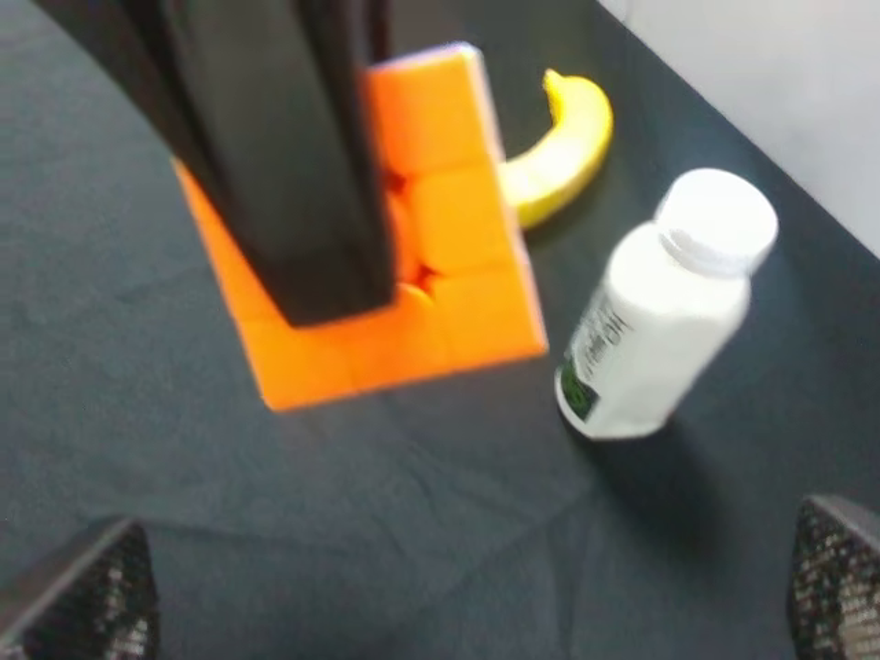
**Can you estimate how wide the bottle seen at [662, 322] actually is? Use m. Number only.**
0.056

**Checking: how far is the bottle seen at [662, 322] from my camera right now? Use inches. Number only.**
13.0

